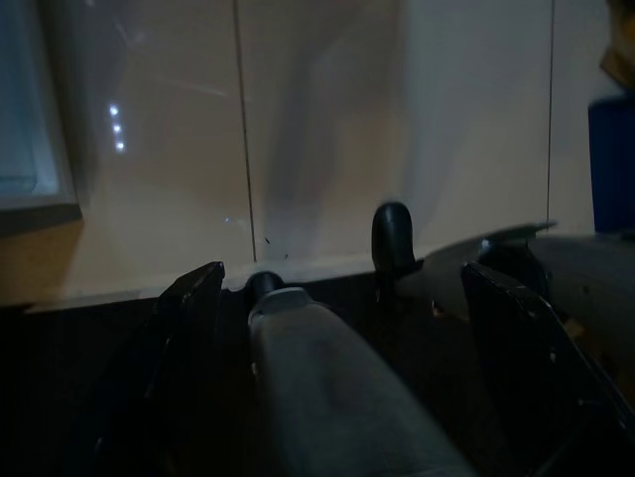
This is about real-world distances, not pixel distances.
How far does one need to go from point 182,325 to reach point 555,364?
69 millimetres

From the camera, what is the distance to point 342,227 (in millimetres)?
656

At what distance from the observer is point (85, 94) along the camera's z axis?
537mm

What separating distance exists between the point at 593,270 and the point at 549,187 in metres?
0.568

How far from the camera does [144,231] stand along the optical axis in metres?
0.584

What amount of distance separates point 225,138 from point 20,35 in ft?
0.841

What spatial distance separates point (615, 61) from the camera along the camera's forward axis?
762 millimetres

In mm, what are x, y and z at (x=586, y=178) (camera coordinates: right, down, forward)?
(516, -115, 780)

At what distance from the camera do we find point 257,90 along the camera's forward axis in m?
0.594

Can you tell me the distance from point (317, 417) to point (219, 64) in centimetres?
55.0

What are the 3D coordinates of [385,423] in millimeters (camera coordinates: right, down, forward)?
(23, 65, 141)

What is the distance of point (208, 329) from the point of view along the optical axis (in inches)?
3.74

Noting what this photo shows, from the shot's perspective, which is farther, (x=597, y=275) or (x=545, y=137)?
(x=545, y=137)

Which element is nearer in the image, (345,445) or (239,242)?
(345,445)

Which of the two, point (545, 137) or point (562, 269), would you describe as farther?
point (545, 137)

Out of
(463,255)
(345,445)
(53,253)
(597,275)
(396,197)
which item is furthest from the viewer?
(396,197)

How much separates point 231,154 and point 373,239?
265 millimetres

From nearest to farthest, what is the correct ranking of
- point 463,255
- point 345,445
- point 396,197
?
point 345,445
point 463,255
point 396,197

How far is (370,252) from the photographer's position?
67.5cm

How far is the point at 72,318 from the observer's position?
22.45 inches

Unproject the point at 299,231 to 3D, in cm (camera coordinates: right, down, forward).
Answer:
(-3.4, -1.0, 64.0)

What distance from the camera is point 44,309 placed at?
56.6 centimetres

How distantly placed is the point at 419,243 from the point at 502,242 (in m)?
0.332
